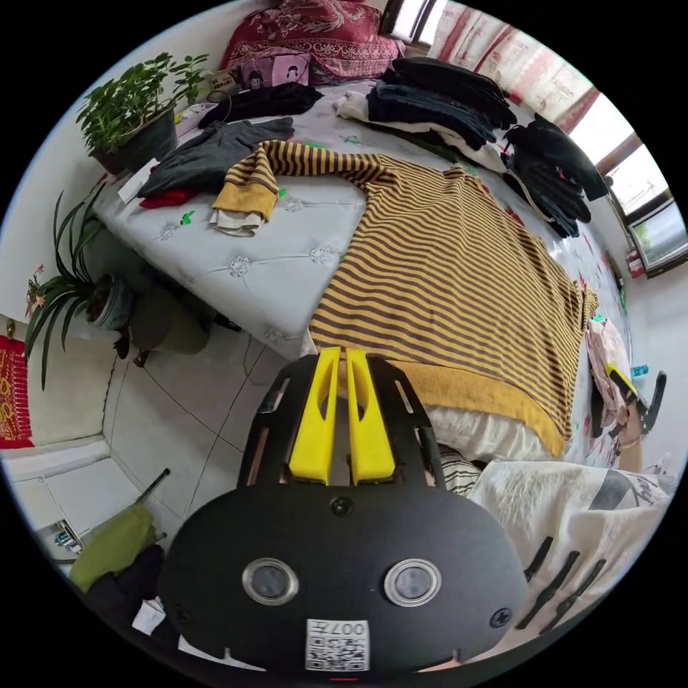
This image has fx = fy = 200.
Give the depth of the spot at pixel (189, 356) relative to the camera. A rough figure will do. Answer in a sentence.
The range from the camera to the spot at pixel (189, 356) is 107 cm.
Compared with the spot at pixel (373, 191), is the spot at pixel (244, 196) farther from the camera?
no
Work out how far the spot at pixel (397, 271) is from the camera's viewpoint. A rough figure will do. Use a full sentence.
The camera's distance to the spot at pixel (397, 271) comes out to 30 cm.
need distance the spot at pixel (244, 196) to the spot at pixel (373, 191)
A rough figure will do. Answer in a sentence.
The distance separating the spot at pixel (244, 196) and the spot at pixel (373, 191) is roughly 24 cm.
